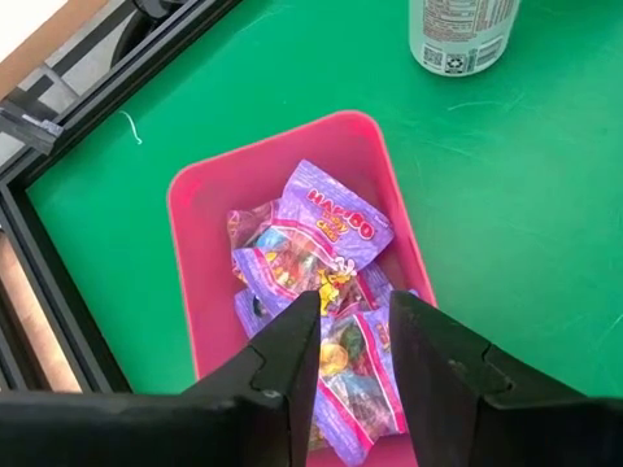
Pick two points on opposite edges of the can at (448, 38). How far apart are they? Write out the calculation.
Actual span ≈ 5.9 cm
Edges: (410, 38), (508, 38)
Span in pixels = 508 - 410 = 98 px
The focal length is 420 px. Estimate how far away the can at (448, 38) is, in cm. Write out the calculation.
Distance = focal length * actual span / span in pixels = 420 * 5.9 / 98 = 25.3 cm
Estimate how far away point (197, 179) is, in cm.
25.0
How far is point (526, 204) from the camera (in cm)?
26.0
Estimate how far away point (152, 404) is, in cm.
3.5
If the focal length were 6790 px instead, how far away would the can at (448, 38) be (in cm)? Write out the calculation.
Distance = focal length * actual span / span in pixels = 6790 * 5.9 / 98 = 408.8 cm
